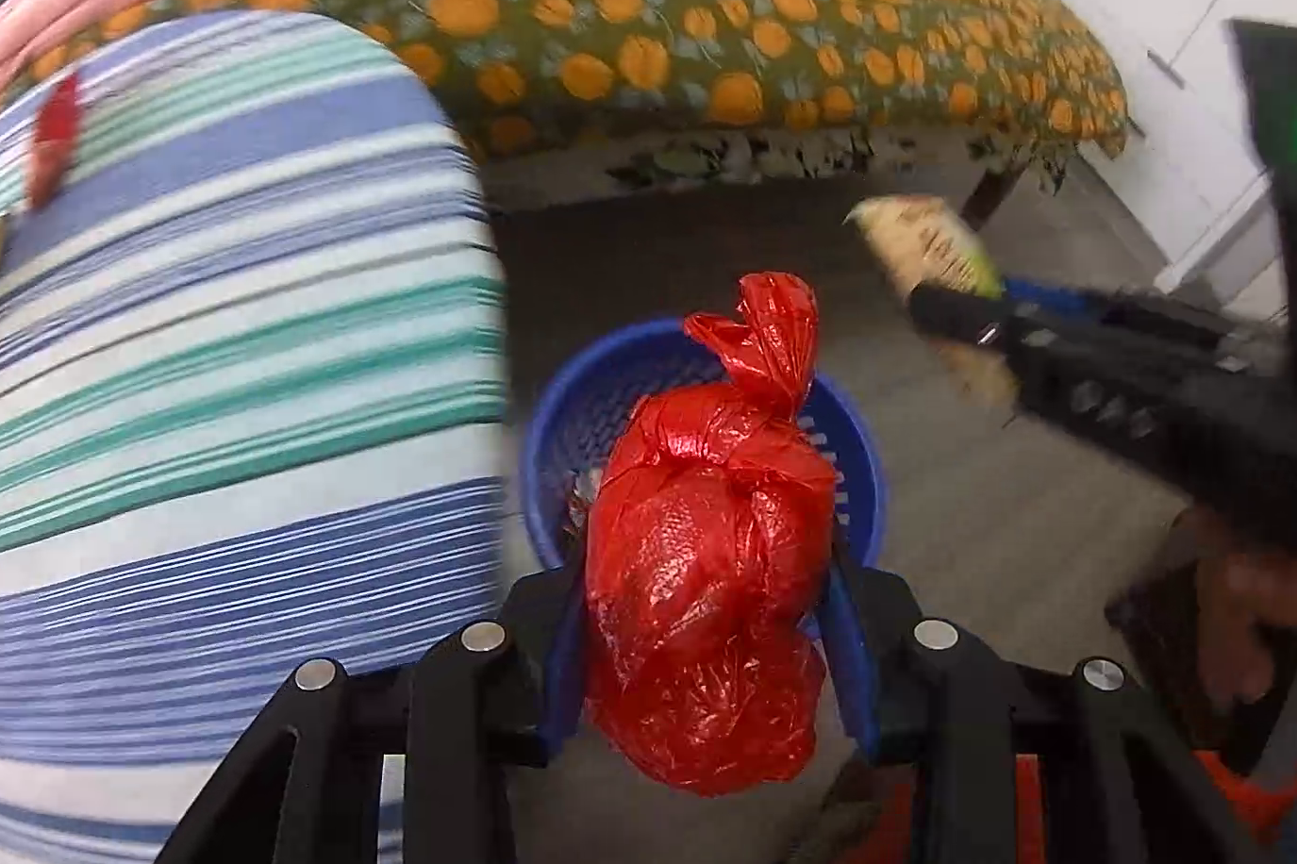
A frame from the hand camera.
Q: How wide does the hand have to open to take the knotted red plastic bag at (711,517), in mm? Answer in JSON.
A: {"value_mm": 42}
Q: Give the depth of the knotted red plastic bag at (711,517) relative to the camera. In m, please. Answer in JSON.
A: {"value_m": 0.093}
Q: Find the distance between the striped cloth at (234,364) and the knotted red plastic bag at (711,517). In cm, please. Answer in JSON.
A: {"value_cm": 14.3}
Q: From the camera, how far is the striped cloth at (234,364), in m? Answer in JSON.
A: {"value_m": 0.124}
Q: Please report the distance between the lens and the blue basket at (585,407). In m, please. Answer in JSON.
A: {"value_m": 0.422}
